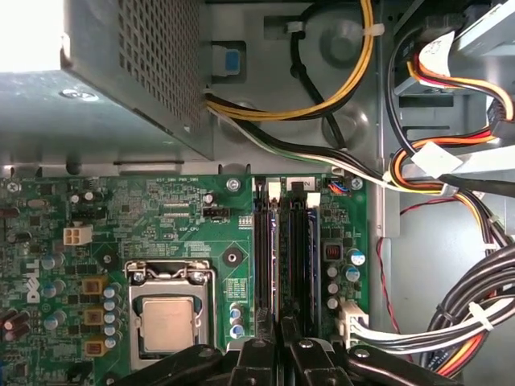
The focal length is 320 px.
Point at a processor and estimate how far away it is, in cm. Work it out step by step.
Pixel: (168, 323)
Edges: (141, 326), (194, 324)
Size in the image = sqrt((194 - 141)^2 + (326 - 324)^2) = 53 px
True size: about 3.1 cm
Depth = focal length * true size / size in the image = 320 * 3.1 / 53 = 18.7 cm
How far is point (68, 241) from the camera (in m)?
0.180
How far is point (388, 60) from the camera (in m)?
0.190
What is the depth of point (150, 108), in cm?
8.6
